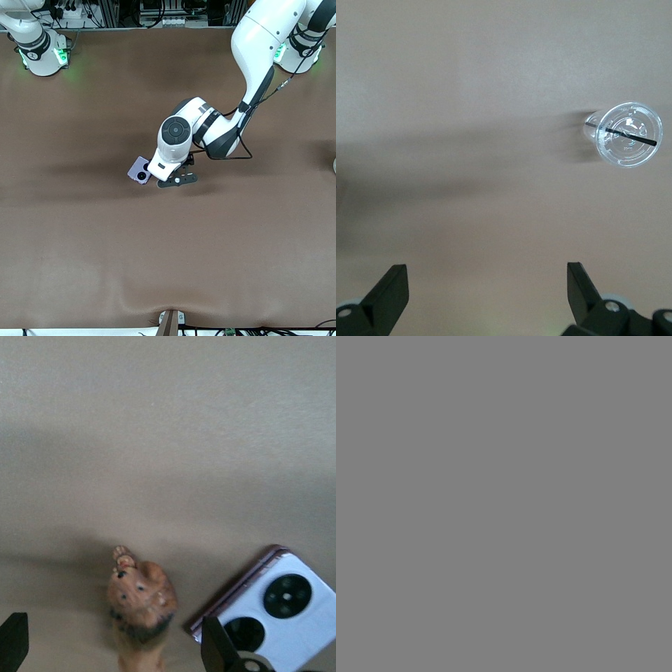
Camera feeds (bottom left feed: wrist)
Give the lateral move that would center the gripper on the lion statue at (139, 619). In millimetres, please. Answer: 13 to the right
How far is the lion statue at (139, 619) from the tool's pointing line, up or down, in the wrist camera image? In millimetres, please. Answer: 12 up
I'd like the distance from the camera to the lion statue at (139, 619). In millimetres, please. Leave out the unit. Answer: 155
